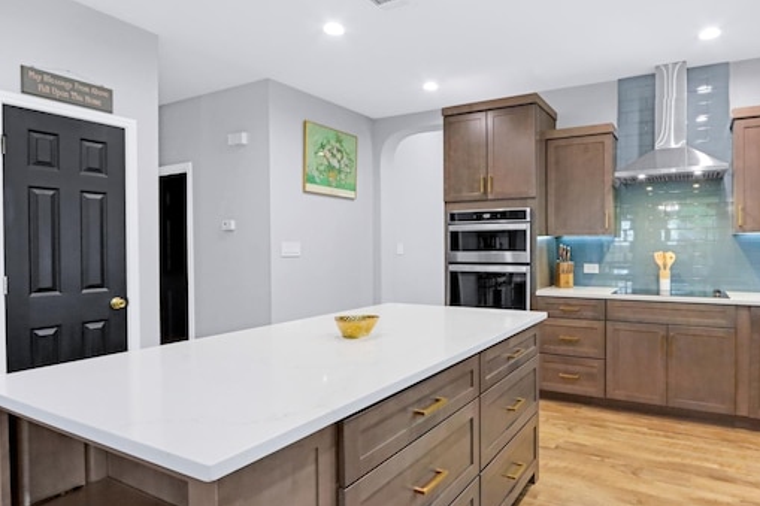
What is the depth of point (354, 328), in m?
1.81
